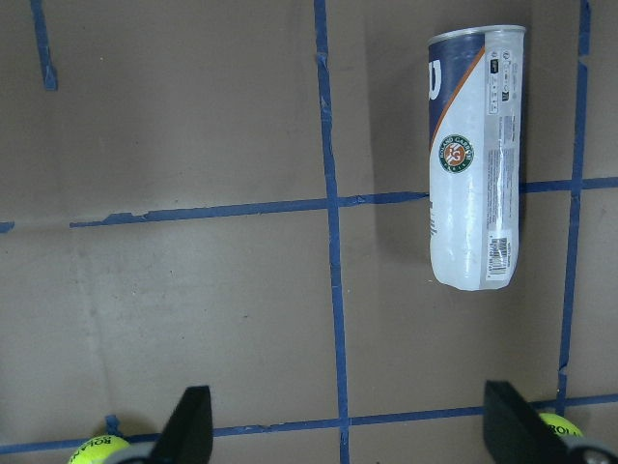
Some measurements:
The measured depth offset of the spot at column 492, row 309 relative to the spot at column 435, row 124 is 4 in.
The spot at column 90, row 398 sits 18 in from the camera.
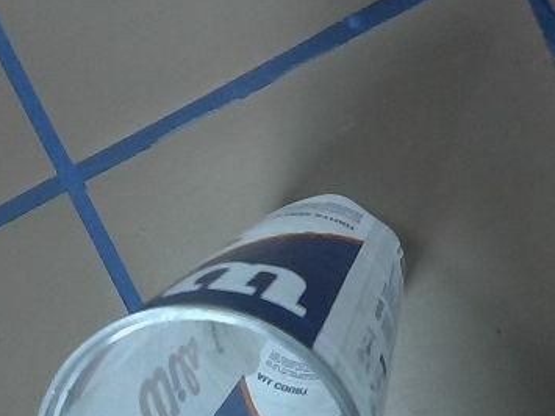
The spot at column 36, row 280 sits 16 in from the camera.
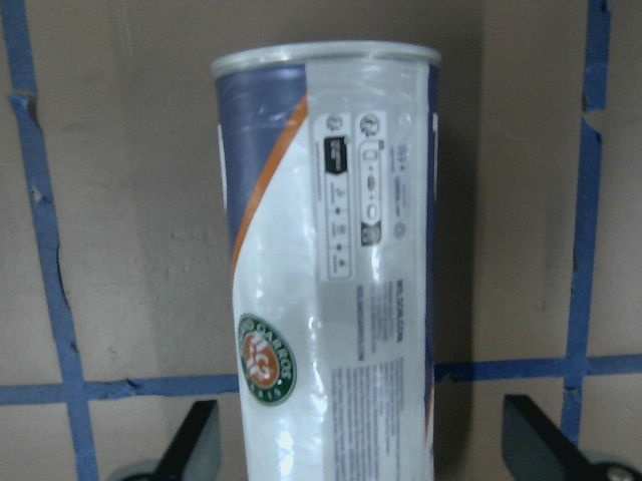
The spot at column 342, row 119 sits 5 in from the camera.
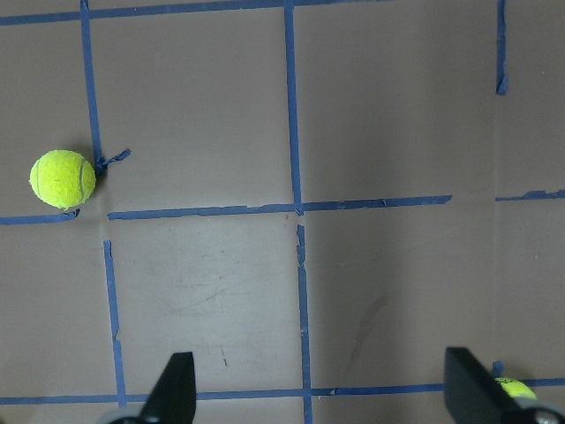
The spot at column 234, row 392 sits 21 in from the camera.
